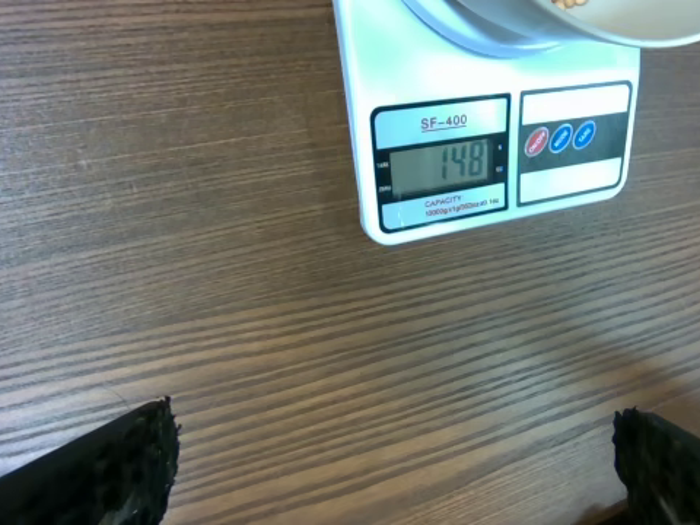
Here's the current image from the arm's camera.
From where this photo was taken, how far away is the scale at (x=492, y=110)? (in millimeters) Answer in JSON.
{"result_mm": 213}
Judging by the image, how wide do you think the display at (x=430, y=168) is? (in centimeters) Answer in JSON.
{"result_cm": 1.9}
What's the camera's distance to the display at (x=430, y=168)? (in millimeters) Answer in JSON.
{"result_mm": 212}
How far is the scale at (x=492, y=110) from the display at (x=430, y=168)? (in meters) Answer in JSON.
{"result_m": 0.039}
